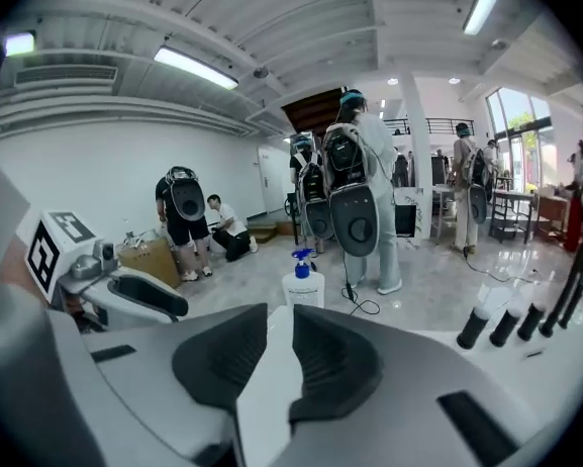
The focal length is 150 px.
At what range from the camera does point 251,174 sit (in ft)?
13.23

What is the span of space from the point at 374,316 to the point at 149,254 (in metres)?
2.21

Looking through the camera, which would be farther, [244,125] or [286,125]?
[286,125]

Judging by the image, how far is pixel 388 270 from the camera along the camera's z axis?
44.55 inches

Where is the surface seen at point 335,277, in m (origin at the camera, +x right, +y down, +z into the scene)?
(0.462, 0.455, 1.530)

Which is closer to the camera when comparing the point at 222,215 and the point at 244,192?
the point at 222,215

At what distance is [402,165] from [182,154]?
3894mm

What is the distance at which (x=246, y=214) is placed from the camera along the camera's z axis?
3.89 meters

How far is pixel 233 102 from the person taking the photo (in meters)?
2.40

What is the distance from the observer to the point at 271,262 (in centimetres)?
209.8

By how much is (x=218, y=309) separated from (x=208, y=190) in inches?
98.41

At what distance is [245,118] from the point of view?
293.6 centimetres

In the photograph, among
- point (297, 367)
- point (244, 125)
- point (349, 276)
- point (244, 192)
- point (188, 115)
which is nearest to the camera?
point (297, 367)

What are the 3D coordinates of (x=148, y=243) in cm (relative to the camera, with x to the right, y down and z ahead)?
(-158.0, 11.0, 129.8)

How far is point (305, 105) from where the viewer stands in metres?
2.76

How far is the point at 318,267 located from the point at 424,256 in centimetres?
136.4

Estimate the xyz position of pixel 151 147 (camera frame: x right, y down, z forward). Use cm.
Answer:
(-225.4, -140.7, 171.1)

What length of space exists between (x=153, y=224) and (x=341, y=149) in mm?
2729

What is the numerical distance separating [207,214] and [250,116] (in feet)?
7.42

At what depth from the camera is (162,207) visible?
1435 mm

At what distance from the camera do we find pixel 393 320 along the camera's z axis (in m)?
0.90

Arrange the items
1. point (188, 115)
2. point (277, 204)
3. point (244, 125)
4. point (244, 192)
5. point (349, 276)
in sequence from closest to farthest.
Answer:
point (349, 276), point (188, 115), point (244, 125), point (244, 192), point (277, 204)

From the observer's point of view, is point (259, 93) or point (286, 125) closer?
point (259, 93)
